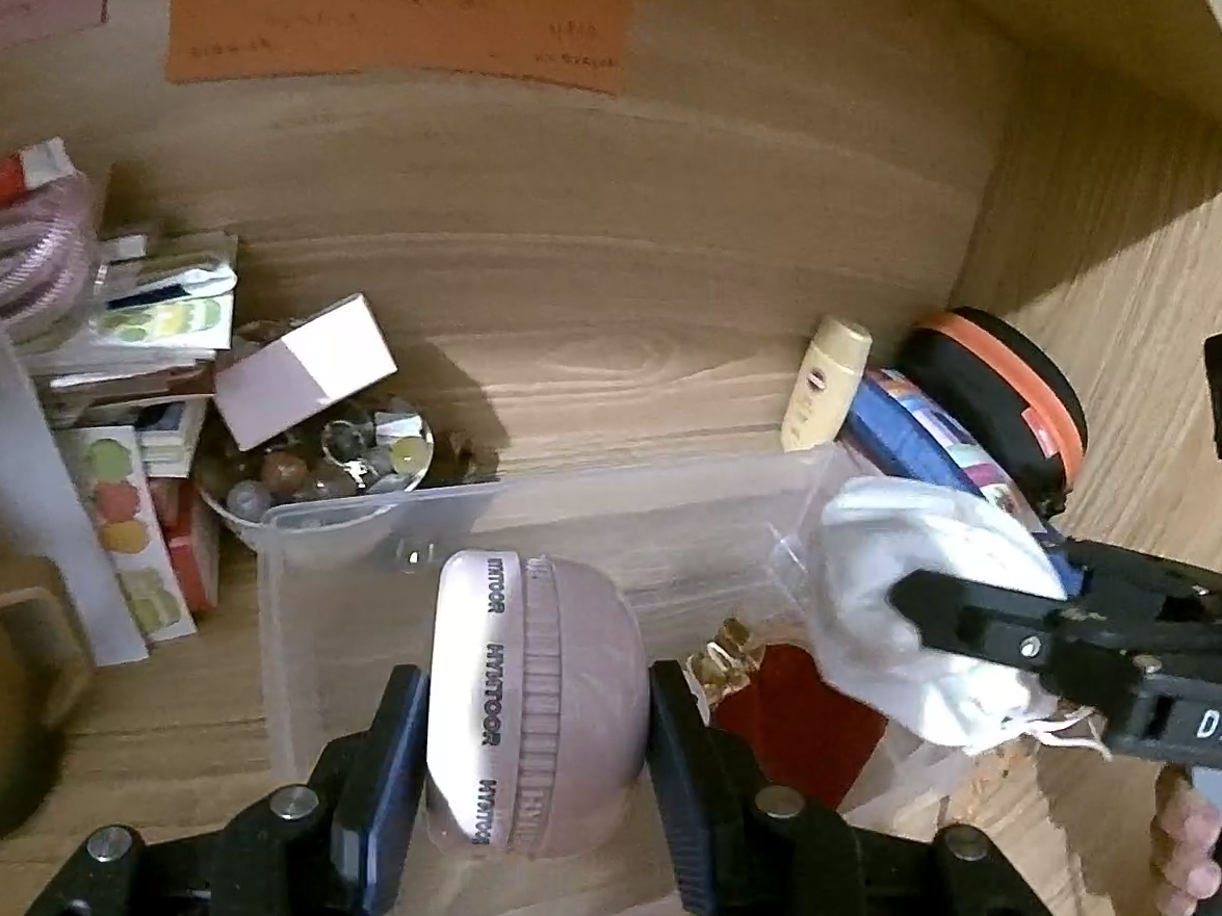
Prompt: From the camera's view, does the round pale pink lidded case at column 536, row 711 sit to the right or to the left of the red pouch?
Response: left

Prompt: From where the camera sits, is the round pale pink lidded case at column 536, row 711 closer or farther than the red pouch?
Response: closer

